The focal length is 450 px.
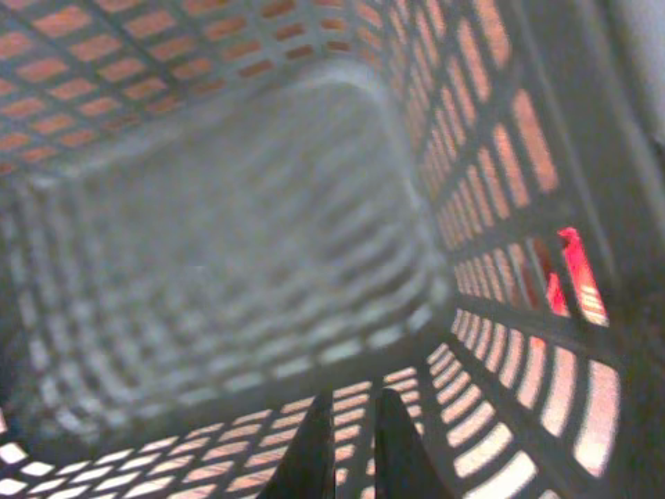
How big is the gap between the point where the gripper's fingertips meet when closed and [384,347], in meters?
0.228

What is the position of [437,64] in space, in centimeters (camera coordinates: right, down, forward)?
(4.4, -7.7, 18.4)

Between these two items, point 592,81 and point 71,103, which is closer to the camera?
point 592,81

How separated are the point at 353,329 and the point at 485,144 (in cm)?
20.0

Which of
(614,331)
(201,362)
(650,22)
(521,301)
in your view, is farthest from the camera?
(201,362)

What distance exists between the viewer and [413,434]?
7.2 cm

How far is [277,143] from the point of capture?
342 millimetres

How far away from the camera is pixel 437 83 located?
19.3cm

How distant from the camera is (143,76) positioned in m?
0.303

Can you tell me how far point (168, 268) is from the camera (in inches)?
13.98

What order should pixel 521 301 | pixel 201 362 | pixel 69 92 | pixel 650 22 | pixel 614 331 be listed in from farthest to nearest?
pixel 201 362, pixel 69 92, pixel 521 301, pixel 614 331, pixel 650 22

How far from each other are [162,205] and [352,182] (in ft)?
0.493

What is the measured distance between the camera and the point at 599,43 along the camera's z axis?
0.244ft

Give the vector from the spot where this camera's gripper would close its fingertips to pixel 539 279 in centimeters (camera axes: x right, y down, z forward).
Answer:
(5.9, -2.5, 4.2)

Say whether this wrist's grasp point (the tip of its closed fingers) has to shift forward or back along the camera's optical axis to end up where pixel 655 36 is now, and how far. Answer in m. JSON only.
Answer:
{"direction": "back", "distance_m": 0.029}

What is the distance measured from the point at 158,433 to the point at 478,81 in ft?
1.103

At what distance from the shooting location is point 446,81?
0.177m

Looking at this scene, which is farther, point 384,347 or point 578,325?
point 384,347

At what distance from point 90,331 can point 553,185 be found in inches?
14.37

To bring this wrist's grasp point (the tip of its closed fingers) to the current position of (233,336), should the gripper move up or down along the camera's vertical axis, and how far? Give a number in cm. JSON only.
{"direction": "down", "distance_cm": 3.0}

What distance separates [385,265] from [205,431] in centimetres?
16.9

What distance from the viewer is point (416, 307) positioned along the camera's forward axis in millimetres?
316

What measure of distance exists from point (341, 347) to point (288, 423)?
0.068 metres

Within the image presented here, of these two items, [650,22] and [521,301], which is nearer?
[650,22]

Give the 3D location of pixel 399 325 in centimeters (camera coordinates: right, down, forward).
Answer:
(4.8, 5.4, 31.7)

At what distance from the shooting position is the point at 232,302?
1.126 feet

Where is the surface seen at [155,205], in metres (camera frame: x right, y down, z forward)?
(-0.137, -0.034, 0.360)
